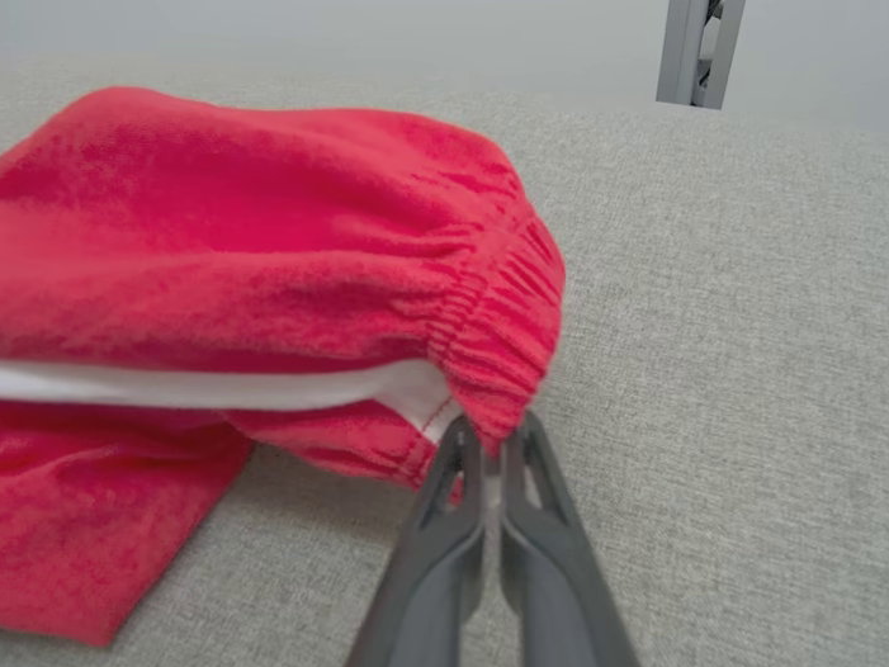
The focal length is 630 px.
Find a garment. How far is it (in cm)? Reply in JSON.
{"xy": [211, 278], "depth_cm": 10.6}
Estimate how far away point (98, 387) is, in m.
0.117
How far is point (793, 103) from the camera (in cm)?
56.6
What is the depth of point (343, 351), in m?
0.102
